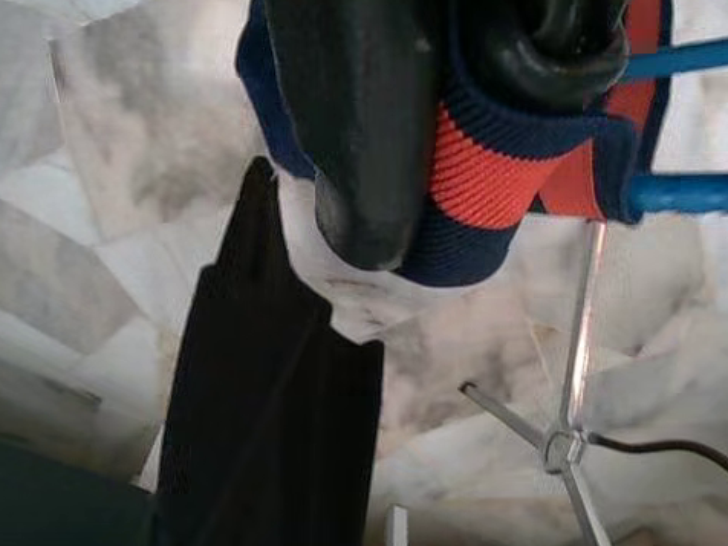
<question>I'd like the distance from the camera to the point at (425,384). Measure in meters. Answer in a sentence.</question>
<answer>The point at (425,384) is at a depth of 1.169 meters.</answer>
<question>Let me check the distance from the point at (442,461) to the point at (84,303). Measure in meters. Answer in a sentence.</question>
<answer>The actual distance between the point at (442,461) and the point at (84,303) is close to 0.779 meters.</answer>
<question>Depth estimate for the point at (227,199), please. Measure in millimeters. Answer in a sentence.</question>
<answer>In this image, the depth of the point at (227,199) is roughly 954 millimeters.</answer>
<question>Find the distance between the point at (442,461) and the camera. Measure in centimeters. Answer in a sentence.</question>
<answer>Seen from the camera, the point at (442,461) lies at a depth of 130.6 centimeters.</answer>
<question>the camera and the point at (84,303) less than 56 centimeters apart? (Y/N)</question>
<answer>N.</answer>
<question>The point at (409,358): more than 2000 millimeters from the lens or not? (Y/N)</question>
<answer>N.</answer>
